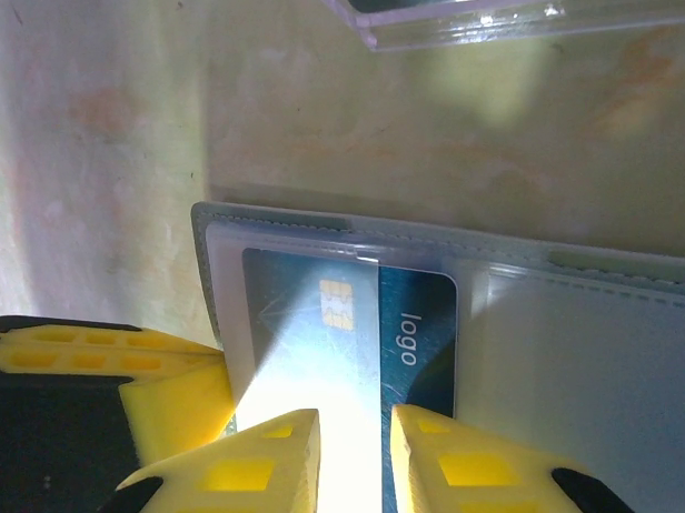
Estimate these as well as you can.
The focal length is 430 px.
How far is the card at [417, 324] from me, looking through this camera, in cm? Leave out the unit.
8.8
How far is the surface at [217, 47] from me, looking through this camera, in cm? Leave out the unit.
11.6
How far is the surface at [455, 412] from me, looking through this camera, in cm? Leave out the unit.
8.8
